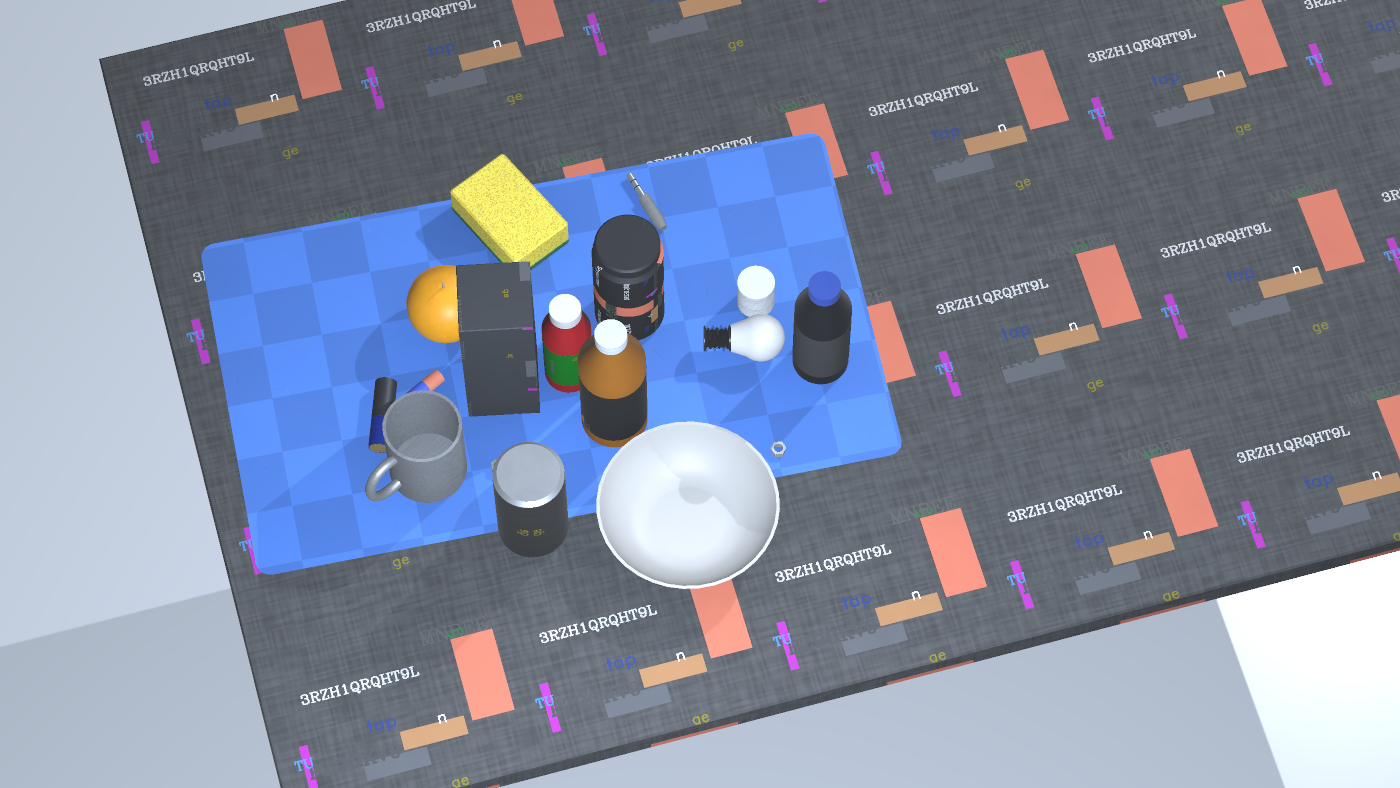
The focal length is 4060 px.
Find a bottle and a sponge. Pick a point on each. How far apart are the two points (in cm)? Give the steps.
Bottle: pixel (613, 385), depth ≈ 371.8 cm
Sponge: pixel (509, 214), depth ≈ 389.7 cm
Offset across the image ≈ 19.5 cm
Depth offset = 389.7 - 371.8 = 17.9 cm
Straight-line distance = √(offset across the image² + depth offset²) = √(19.5² + 17.9²) = 26.5 cm
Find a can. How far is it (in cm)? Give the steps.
Pixel: (530, 499)
Edge pixels: (495, 503), (566, 496)
Span in the image = √((566 - 495)² + (503 - 496)²) = 71 px
Actual span ≈ 6.4 cm
Depth = focal length × actual span / span in the image = 4060 × 6.4 / 71 = 366.0 cm
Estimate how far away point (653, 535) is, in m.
3.788
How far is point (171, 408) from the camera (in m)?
4.797
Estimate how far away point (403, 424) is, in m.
3.798
